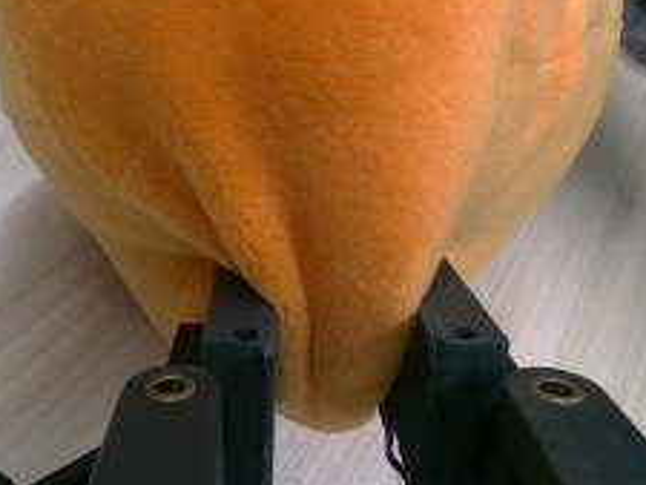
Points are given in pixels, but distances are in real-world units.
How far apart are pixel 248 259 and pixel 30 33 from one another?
38 mm

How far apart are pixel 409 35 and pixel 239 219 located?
3.0cm

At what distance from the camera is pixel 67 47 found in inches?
2.88

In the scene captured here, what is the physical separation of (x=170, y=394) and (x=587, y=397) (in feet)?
0.152

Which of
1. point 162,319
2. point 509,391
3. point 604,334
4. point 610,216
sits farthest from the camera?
point 610,216

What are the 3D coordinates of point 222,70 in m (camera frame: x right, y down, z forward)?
(-0.012, -0.020, 0.073)

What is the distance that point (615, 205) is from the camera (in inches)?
11.37

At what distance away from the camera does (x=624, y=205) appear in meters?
0.294

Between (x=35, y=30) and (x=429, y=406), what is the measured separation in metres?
0.066

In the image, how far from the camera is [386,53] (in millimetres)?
72

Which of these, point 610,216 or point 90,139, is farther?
point 610,216

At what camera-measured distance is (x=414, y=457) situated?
0.268ft

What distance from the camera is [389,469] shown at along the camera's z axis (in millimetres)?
157

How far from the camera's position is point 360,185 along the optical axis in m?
0.078

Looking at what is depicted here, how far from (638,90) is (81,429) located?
1.193ft

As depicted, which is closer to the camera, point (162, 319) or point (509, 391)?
point (509, 391)

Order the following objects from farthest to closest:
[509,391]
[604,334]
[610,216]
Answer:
[610,216] → [604,334] → [509,391]

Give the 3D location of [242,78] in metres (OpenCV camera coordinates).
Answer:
(-0.010, -0.019, 0.073)

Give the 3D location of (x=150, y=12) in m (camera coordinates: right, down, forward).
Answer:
(-0.020, -0.026, 0.070)

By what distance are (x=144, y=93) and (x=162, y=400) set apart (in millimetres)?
37

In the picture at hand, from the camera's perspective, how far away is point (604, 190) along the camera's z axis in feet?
0.957

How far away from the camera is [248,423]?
0.076 m
